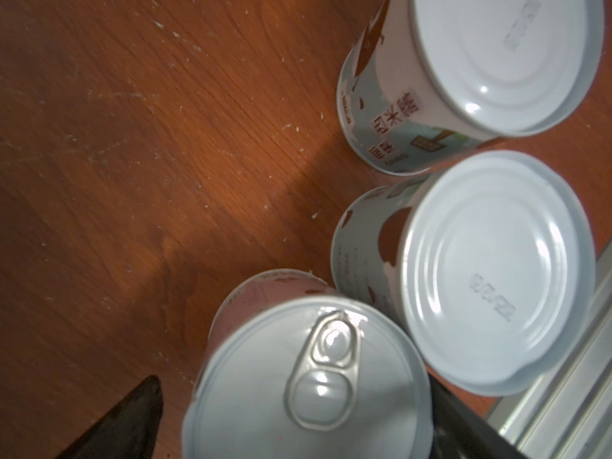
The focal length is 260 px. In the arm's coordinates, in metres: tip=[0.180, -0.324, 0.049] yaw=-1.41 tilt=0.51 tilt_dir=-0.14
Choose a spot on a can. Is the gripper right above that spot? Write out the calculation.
Can: pixel (462, 249)
Going straight down, the gripper lands at: (287, 388)
Gap right in the image: about 0.051 m
Gap up in the image: about 0.047 m
Image right, in the arm's axes = (cos(yaw), sin(yaw)) = (cos(-1.41), sin(-1.41)) = (0.160, -0.987)
Image up, in the arm's axes = (-sin(yaw), cos(yaw)) = (0.987, 0.160)
Move = gap right * image right + gap up * image up = 0.051 * (0.160, -0.987) + 0.047 * (0.987, 0.160) = (0.055, -0.043) m
New position = tip + move = (0.180, -0.324) + (0.055, -0.043) = (0.235, -0.367) m
Distance to move = sqrt(0.055^2 + (-0.043)^2) = 0.070 m
Lined up (within 0.02 m)? 0.070 >= 0.02, so no
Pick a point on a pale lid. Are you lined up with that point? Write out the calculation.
Pale lid: pixel (271, 405)
Going straight down, the gripper lands at: (287, 388)
Gap right in the image: about -0.008 m
Gap up in the image: about 0.006 m (measured parallel to the ground, though from here the point appears below the landing spot)
Image right, in the arm's axes = (cos(yaw), sin(yaw)) = (cos(-1.41), sin(-1.41)) = (0.160, -0.987)
Image up, in the arm's axes = (-sin(yaw), cos(yaw)) = (0.987, 0.160)
Move = gap right * image right + gap up * image up = -0.008 * (0.160, -0.987) + 0.006 * (0.987, 0.160) = (0.005, 0.009) m
New position = tip + move = (0.180, -0.324) + (0.005, 0.009) = (0.185, -0.315) m
Distance to move = sqrt(0.005^2 + 0.009^2) = 0.010 m
Lined up (within 0.02 m)? 0.010 < 0.02, so yes
